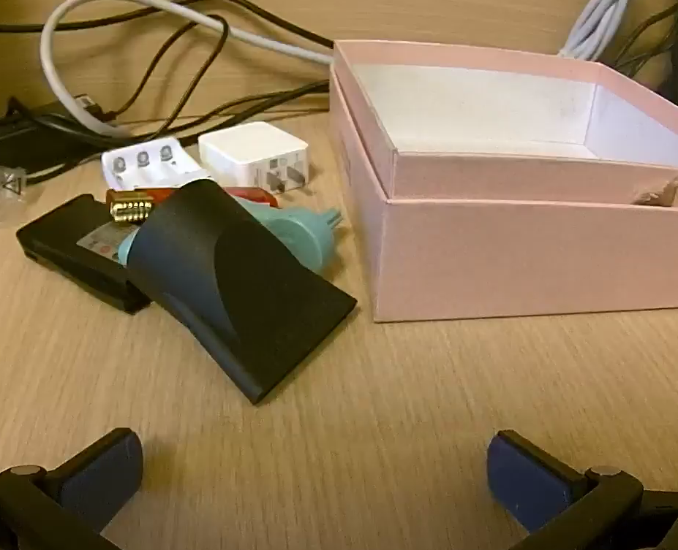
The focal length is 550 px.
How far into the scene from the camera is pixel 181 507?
137mm

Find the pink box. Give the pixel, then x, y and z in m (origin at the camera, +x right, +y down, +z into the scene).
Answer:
(567,256), at (0.086, -0.008, 0.195)

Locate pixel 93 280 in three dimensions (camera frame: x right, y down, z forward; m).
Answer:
(-0.098, 0.001, 0.207)

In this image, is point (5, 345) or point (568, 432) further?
point (5, 345)

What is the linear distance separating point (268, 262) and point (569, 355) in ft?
0.380

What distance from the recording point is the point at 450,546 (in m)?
0.130

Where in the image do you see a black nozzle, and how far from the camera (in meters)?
(236, 293), 0.174 meters

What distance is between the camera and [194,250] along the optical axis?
0.172 meters

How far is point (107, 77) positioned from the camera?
362 mm

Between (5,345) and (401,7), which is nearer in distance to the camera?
(5,345)

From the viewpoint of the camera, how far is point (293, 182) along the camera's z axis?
0.291m

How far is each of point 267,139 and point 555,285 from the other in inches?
6.84

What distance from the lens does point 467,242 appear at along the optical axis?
186 millimetres

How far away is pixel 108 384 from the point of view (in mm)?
174

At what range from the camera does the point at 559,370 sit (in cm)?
18.5

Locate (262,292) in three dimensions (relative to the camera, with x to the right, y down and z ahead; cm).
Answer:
(-2.5, 0.6, 18.1)

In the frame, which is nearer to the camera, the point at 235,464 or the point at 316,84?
the point at 235,464

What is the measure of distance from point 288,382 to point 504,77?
26.8 cm

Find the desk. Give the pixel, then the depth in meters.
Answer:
[311, 380], 0.179 meters

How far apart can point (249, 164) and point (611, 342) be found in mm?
188

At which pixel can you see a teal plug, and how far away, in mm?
(317, 239), 207 mm
